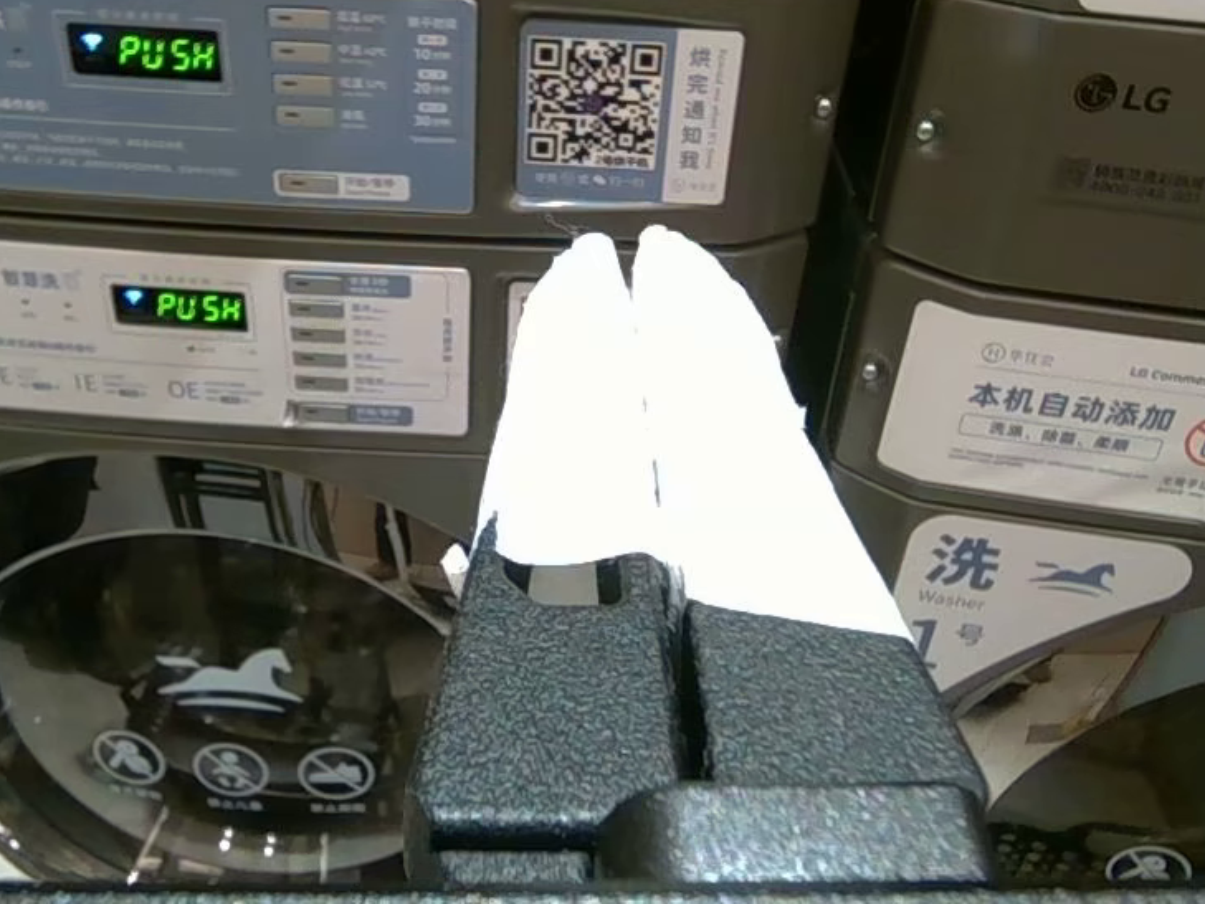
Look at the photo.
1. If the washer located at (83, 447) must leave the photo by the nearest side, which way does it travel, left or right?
left
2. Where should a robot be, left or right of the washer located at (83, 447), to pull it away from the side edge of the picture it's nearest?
right
